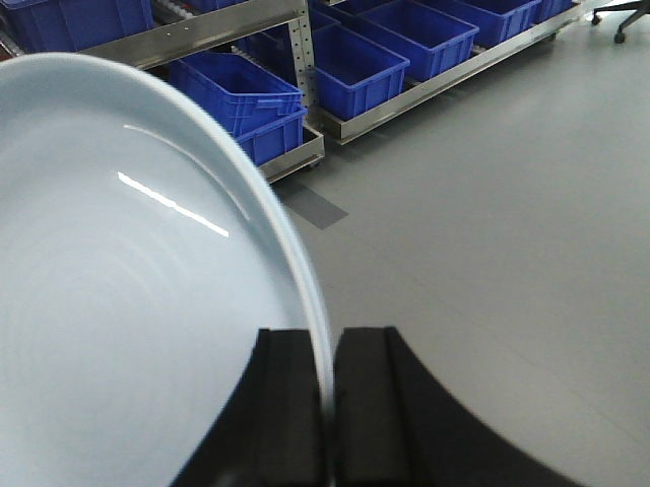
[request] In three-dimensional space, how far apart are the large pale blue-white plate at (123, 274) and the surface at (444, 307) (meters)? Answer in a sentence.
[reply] The estimated distance from the surface at (444, 307) to the large pale blue-white plate at (123, 274) is 1.41 m.
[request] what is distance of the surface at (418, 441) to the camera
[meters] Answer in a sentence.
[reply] From the lens, the surface at (418, 441) is about 0.07 m away.
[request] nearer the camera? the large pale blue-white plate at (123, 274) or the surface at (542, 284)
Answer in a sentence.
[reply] Depth-wise, of the large pale blue-white plate at (123, 274) and the surface at (542, 284), the nearer is the large pale blue-white plate at (123, 274).
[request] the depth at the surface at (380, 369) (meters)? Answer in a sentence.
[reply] The image puts the surface at (380, 369) at a depth of 0.10 m.
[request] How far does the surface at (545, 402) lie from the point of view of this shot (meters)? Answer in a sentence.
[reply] Seen from the camera, the surface at (545, 402) lies at a depth of 1.21 m.
